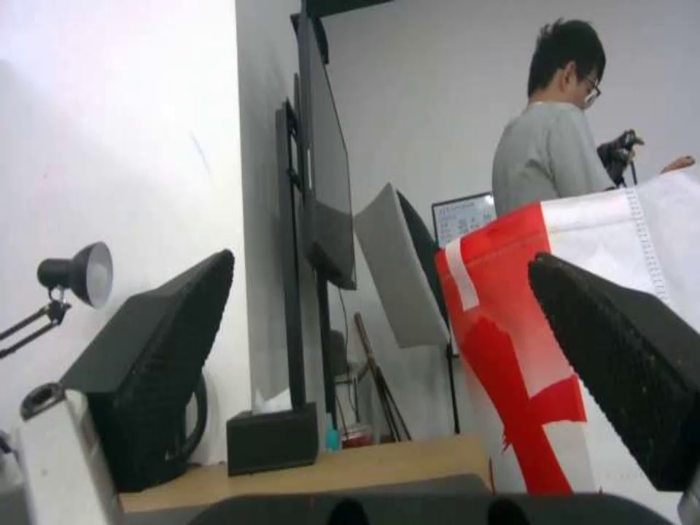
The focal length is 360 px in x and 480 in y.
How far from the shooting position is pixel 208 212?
101.9cm

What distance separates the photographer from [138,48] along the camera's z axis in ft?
3.613

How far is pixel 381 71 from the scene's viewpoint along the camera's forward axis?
3219mm

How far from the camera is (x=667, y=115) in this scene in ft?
8.973

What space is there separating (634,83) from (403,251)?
8.028 feet

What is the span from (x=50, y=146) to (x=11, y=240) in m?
0.248

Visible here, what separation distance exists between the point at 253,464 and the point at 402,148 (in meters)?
2.627

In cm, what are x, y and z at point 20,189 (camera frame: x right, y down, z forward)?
(-104.9, -17.0, 109.0)

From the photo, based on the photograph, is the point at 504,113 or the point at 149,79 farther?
the point at 504,113

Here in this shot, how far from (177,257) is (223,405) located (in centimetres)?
34.4

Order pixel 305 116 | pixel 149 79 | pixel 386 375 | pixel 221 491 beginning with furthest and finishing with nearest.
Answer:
pixel 386 375 → pixel 149 79 → pixel 305 116 → pixel 221 491

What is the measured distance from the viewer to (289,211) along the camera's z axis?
3.684 feet

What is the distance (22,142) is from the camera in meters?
1.107

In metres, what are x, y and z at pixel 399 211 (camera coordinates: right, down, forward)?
(0.213, -0.185, 1.726)

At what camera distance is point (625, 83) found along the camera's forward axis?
2822 mm

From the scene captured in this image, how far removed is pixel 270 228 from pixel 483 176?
2252 mm

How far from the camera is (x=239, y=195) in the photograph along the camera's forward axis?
1015 millimetres

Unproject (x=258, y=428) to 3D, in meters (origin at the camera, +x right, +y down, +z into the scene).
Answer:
(-0.222, 0.286, 0.808)

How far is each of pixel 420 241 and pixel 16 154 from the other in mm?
1615

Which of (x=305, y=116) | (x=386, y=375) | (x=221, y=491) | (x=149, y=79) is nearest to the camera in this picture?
(x=221, y=491)

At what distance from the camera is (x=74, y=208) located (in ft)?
3.493

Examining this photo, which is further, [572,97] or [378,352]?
[378,352]

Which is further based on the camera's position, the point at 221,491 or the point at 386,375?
the point at 386,375
